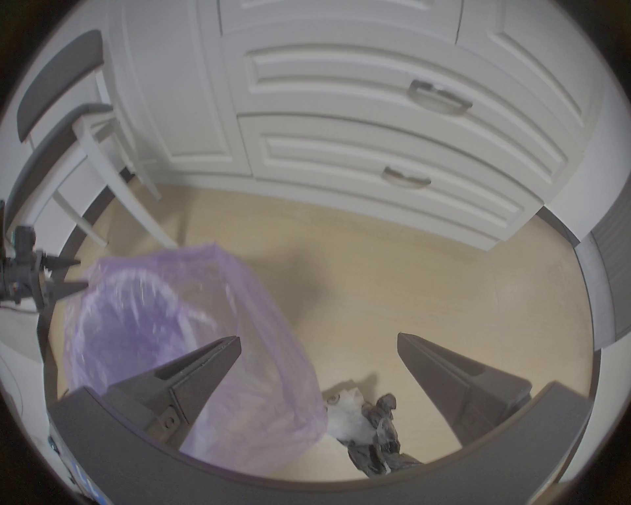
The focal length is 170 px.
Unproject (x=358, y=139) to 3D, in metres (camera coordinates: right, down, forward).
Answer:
(0.088, -0.227, 0.299)

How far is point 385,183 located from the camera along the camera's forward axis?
368mm

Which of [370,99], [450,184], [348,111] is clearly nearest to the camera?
[370,99]

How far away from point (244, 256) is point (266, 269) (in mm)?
72

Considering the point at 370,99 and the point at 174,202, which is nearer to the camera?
the point at 370,99

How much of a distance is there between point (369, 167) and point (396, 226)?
20.4cm

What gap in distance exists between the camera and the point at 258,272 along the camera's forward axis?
1.293 ft

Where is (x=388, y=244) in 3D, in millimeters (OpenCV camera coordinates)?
(197, -21, 438)

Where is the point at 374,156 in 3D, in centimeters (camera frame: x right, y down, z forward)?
(12.6, -20.3, 32.0)

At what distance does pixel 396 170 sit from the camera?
32.9 cm

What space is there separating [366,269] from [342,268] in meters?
0.06

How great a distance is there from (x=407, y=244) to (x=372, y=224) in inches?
4.49

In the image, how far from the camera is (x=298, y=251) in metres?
0.42

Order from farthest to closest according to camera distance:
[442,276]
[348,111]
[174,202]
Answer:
[174,202]
[442,276]
[348,111]

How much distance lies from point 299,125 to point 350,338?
0.45m

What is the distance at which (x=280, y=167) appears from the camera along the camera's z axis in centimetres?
40.7

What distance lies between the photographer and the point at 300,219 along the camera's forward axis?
47.8 centimetres

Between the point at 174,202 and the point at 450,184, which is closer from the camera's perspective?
the point at 450,184

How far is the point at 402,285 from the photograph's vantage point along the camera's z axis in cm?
37.8

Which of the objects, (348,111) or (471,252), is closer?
(348,111)

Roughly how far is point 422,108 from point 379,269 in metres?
0.35

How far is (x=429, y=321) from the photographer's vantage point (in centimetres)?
33.2

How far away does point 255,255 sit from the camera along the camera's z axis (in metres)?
0.42
